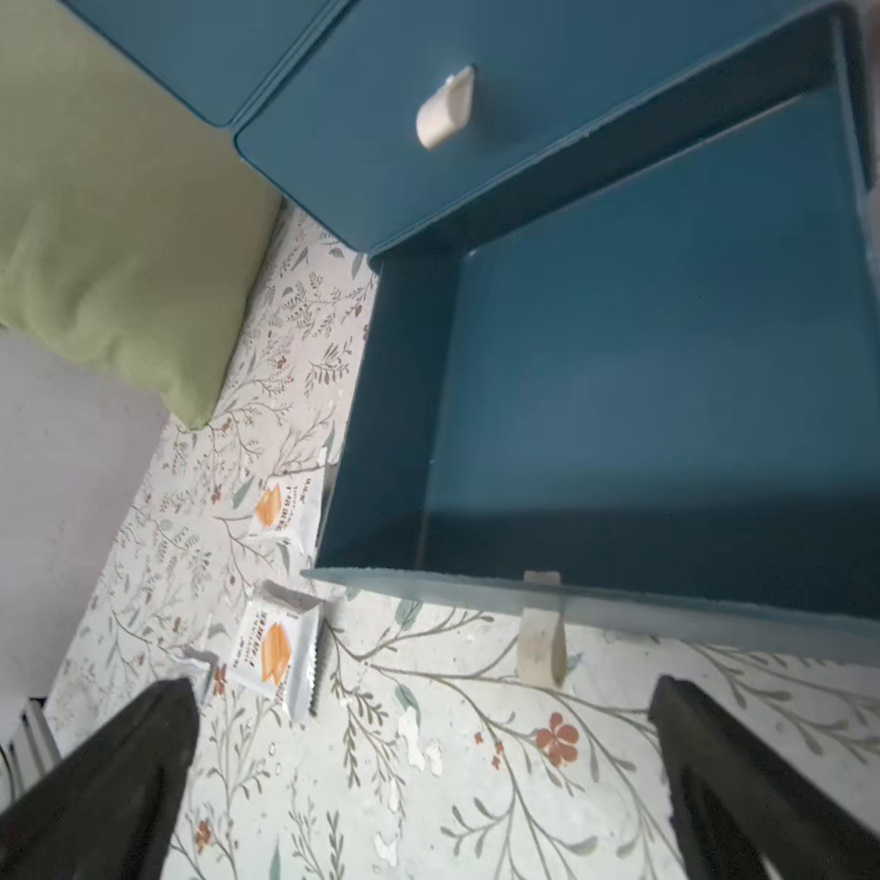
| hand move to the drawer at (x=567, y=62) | 4.3 centimeters right, 11.5 centimeters up and 11.8 centimeters forward |
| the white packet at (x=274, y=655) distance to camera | 27.8 centimeters |
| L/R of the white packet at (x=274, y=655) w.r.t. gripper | left |
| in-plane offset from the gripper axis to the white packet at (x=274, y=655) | 8.5 centimeters left and 14.2 centimeters down |
